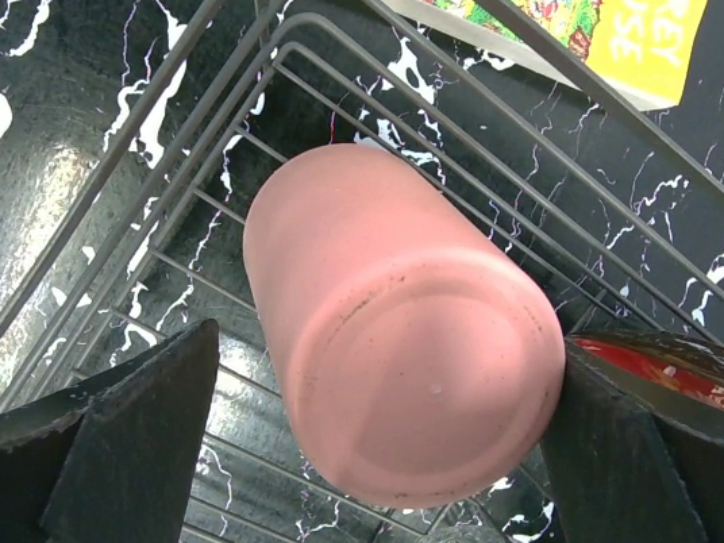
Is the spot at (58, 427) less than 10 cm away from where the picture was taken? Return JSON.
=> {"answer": true}
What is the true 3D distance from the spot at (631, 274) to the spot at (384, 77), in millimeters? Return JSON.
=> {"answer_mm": 158}
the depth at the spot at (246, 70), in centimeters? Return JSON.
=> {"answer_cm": 22.0}
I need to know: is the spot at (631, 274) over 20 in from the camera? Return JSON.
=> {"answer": false}
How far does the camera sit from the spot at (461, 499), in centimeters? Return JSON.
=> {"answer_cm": 11.8}
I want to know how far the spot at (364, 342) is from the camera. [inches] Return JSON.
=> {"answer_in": 3.9}
